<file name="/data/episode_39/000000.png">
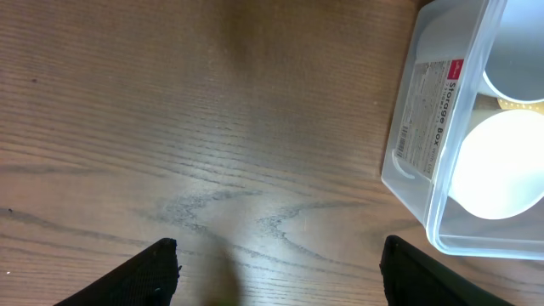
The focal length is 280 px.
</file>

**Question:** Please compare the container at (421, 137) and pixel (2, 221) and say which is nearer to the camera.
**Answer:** The container at (421, 137).

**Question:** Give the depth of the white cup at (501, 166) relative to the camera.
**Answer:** It's 18.2 cm away.

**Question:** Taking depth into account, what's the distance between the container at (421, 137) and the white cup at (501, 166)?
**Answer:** I'd say 5.2 cm.

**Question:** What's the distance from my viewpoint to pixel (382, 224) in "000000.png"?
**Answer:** Estimated at 28.9 cm.

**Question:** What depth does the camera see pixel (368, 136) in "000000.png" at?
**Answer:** The depth is 26.0 cm.

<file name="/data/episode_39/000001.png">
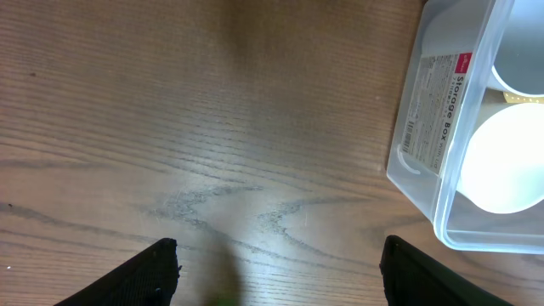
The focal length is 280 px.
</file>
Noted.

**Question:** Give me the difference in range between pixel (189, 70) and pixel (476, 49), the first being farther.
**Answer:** Roughly 7.2 cm farther from the camera.

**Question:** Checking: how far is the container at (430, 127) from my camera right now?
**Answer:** Maybe 19.7 cm.

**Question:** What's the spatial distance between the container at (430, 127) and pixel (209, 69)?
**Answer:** approx 17.7 cm

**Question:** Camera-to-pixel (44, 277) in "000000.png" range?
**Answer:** I'd say 26.8 cm.

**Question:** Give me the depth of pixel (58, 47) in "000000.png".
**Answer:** Approximately 21.4 cm.

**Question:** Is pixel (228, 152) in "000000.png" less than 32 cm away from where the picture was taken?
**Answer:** yes

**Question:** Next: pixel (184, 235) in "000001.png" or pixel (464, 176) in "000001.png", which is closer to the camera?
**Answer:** That's pixel (464, 176) in "000001.png".

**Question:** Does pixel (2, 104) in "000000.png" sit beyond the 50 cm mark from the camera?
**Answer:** no

